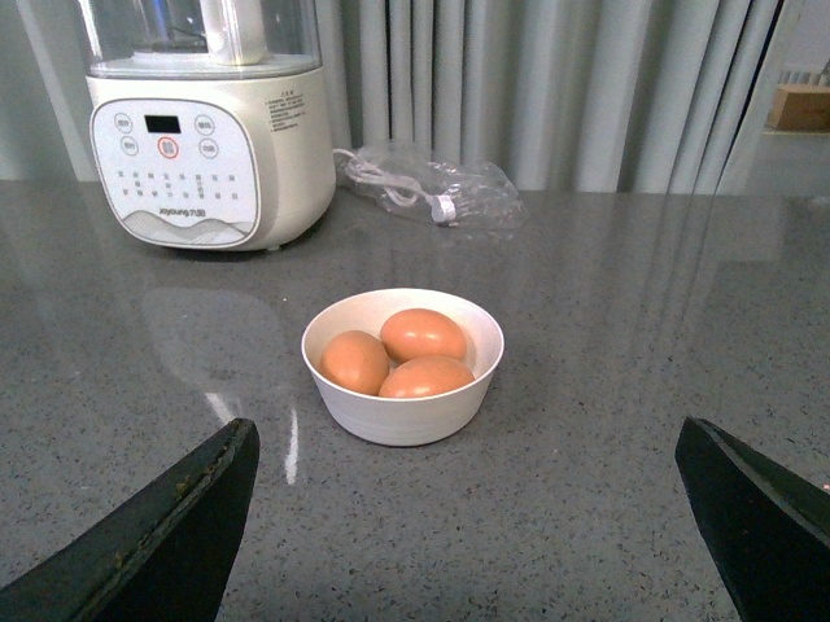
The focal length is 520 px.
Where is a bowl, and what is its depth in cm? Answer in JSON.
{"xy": [379, 420], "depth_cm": 27.6}
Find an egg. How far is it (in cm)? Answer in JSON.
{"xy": [353, 362], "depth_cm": 30.0}
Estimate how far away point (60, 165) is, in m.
0.77
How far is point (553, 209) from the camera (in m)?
0.66
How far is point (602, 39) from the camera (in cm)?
63.6
